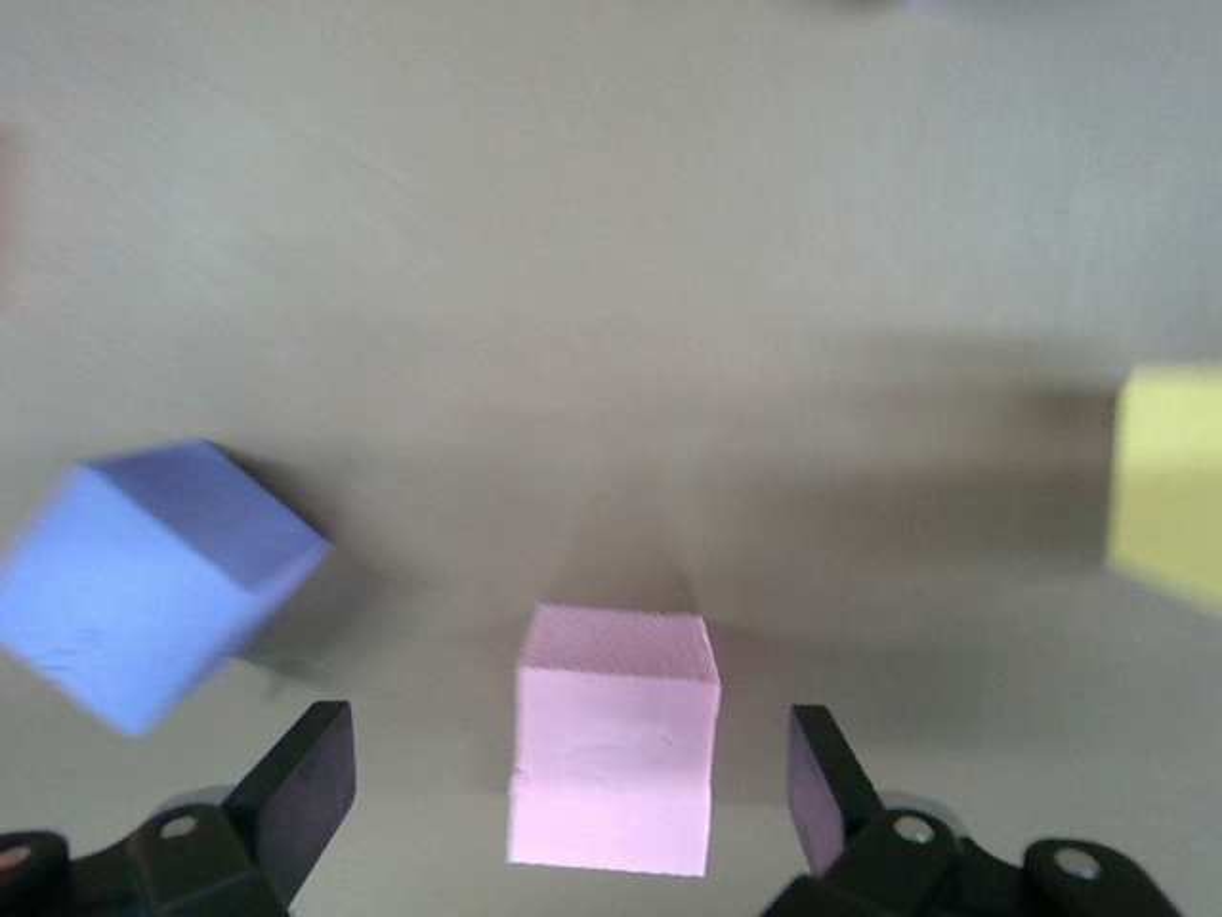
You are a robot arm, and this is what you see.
**Question:** If you kept only the pixel columns with index below width / 2, would the light blue block at (149, 568) still be visible?
**Answer:** yes

**Question:** Looking at a see-through print of this image from behind, is the light blue block at (149, 568) to the left or right of the pink block at (617, 686)?
**Answer:** right

